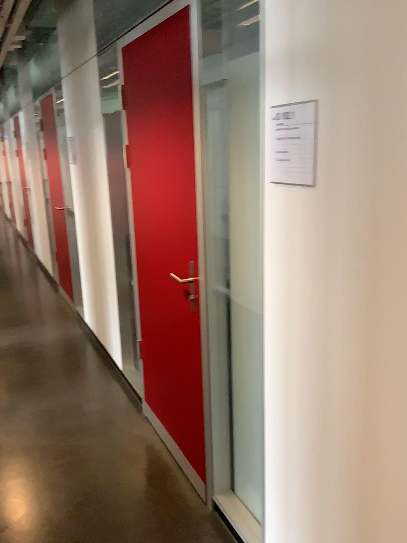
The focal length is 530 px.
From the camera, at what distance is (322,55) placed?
1.31m

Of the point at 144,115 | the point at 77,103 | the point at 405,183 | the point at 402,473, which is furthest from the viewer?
the point at 77,103

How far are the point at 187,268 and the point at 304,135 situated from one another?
40.4 inches

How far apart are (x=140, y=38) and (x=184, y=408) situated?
5.89 feet

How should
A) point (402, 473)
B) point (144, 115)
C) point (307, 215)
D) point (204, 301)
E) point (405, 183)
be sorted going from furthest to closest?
point (144, 115)
point (204, 301)
point (307, 215)
point (402, 473)
point (405, 183)

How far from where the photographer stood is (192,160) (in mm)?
2123

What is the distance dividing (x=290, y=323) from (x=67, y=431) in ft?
6.47

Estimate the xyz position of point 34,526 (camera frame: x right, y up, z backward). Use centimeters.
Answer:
(-74, -112, -231)

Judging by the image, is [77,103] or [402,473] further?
[77,103]

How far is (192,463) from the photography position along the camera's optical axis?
2.62 m

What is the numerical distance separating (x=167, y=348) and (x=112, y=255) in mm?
1221

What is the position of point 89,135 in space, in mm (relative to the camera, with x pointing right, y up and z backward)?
(-798, 952, -3751)

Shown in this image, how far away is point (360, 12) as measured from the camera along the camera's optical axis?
1172 mm

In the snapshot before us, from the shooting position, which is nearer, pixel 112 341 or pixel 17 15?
pixel 17 15

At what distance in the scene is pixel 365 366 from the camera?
1290 millimetres

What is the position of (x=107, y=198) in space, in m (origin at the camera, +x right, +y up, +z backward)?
(-0.67, 0.51, -3.73)

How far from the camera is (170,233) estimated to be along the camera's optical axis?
2487mm

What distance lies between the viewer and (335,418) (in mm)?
1436

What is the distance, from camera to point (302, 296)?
152cm

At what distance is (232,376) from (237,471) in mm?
443

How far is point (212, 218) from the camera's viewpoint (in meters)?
2.06

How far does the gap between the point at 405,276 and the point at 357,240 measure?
0.16 m

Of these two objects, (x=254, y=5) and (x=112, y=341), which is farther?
(x=112, y=341)
